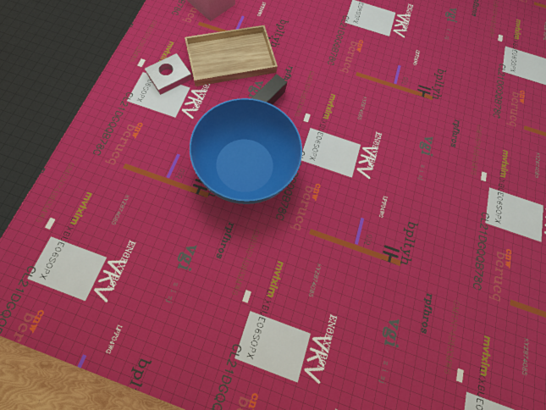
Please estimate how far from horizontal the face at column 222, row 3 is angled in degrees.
90 deg
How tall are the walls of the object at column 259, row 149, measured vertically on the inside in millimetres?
69 millimeters
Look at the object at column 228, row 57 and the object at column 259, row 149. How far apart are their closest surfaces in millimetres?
98 millimeters
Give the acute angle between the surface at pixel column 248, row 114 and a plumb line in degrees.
23 deg
